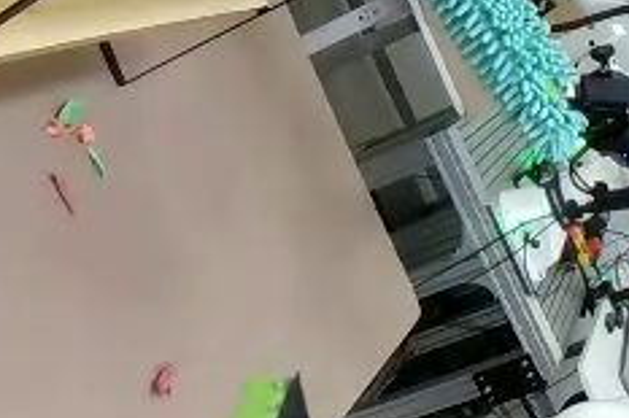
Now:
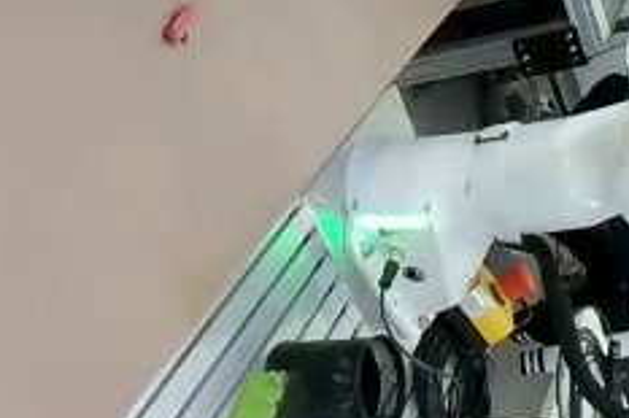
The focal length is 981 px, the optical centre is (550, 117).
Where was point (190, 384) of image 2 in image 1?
out of view
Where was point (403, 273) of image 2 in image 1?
out of view
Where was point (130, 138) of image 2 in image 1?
out of view
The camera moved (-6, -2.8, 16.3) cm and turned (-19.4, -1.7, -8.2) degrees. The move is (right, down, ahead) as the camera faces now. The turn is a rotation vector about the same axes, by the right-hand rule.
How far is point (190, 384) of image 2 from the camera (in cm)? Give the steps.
In image 1: out of view, so can't triangulate
Depth ≈ 72.5 cm
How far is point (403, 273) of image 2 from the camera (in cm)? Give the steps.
In image 1: out of view, so can't triangulate
Depth ≈ 98.8 cm
